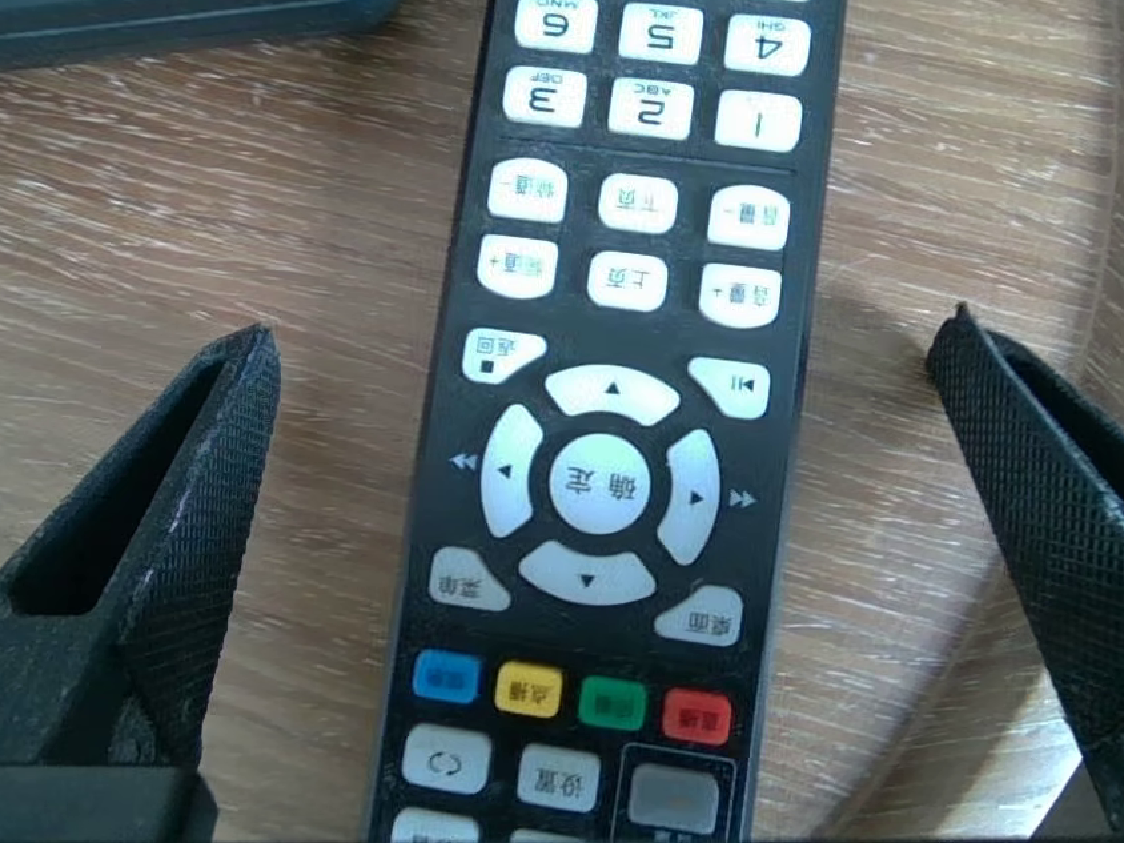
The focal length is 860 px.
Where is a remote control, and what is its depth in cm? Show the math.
Pixel: (581, 642)
Edges: (434, 351), (801, 397)
Span in the image = sqrt((801 - 434)^2 + (397 - 351)^2) = 370 px
Physical span ≈ 5.2 cm
Depth = focal length * physical span / span in the image = 860 * 5.2 / 370 = 12.1 cm
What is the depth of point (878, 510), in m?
0.141
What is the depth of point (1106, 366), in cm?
13.9
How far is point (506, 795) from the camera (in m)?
0.115
